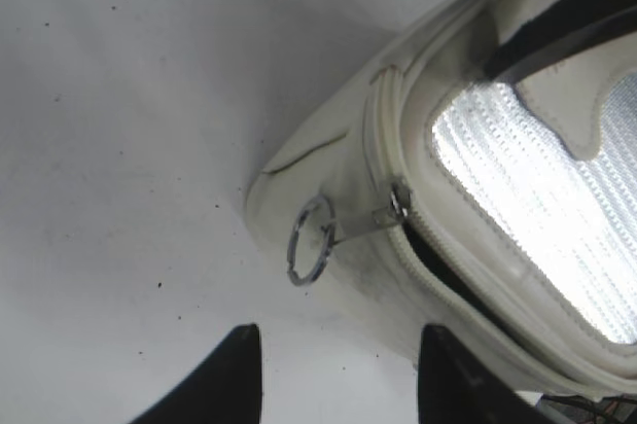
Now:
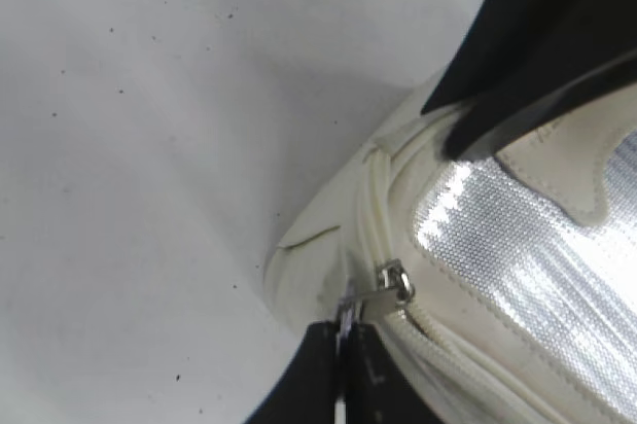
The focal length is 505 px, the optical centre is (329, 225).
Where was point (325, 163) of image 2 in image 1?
[310, 96]
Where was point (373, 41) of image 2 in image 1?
out of view
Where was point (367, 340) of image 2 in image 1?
on the gripper
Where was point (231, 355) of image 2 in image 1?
[210, 271]
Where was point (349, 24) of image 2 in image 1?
out of view
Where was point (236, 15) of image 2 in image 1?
out of view
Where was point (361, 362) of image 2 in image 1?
on the gripper
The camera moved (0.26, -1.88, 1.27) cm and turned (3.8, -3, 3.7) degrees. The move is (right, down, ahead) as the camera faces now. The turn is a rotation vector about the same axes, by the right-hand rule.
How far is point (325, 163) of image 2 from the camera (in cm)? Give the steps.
Same point in image 1: (310, 96)
Lens distortion: small
With the camera's turn undone = (310, 96) rotated by (-3.8, 3, -3.7) degrees = (329, 132)
Parallax in y = 132 - 163 = -31 px
Pixels from centre = 132 - 225 = -93 px
Depth = (focal length * move down - pixels from centre * move ahead) / parallax = (505 * (-1.88) - (-93) * 1.27) / (-31) = (-949.4 - (-118.11)) / (-31) = -831.29 / (-31) = 26.8 cm
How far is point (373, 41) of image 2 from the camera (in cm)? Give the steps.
Same point in image 1: out of view, so can't triangulate
Depth: about 30.1 cm
